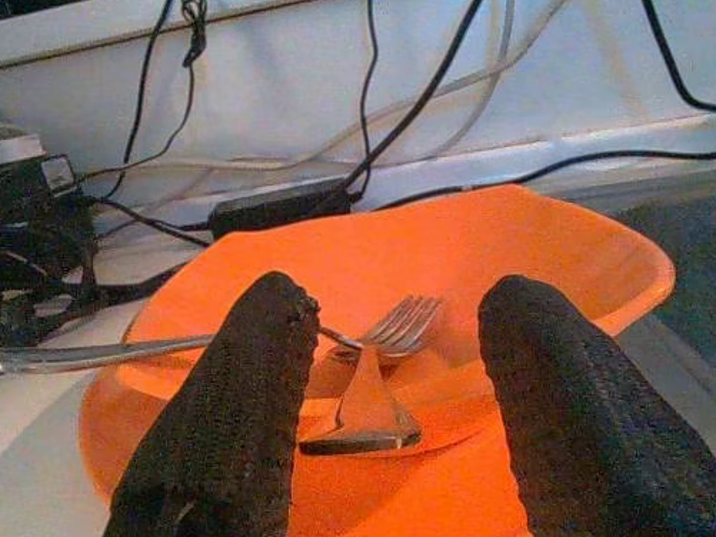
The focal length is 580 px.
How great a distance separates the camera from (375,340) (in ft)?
0.789

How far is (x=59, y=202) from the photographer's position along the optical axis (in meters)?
0.534

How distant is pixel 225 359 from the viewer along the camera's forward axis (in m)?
0.076

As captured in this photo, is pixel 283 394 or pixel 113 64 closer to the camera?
pixel 283 394

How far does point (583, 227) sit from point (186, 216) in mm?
434

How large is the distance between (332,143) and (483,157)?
0.466ft

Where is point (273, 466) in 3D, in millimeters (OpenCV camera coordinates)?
(-10, 24, 70)

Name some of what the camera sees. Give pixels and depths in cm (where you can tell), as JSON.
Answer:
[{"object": "fork", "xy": [366, 346]}, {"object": "orange bowl", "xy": [460, 257], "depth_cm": 27.8}]

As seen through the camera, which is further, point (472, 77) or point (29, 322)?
point (472, 77)

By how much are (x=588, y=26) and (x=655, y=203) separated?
0.542ft

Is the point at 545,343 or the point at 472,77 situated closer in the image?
the point at 545,343

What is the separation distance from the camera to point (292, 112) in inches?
21.44

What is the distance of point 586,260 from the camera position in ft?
0.733

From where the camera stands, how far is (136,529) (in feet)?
0.192

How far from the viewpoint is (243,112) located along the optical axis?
550mm

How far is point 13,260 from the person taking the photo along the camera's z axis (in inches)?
18.62

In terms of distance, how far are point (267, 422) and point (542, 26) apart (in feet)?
1.618

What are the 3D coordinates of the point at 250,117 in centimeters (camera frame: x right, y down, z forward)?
(-10.3, -14.4, 55.2)
